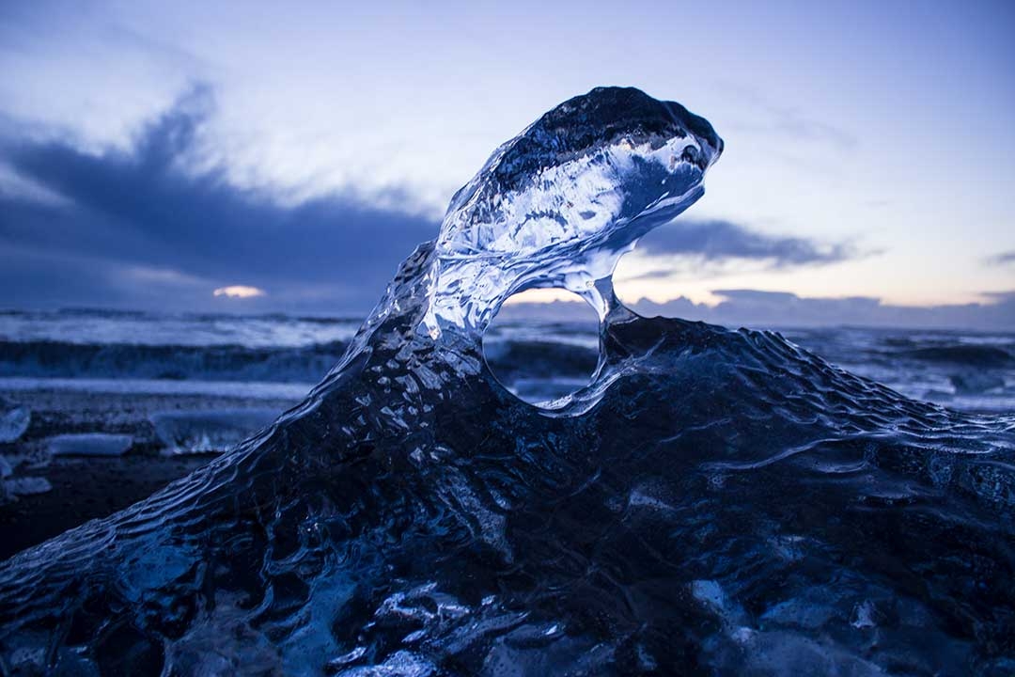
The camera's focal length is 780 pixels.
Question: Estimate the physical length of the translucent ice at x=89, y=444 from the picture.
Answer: About 0.42 m

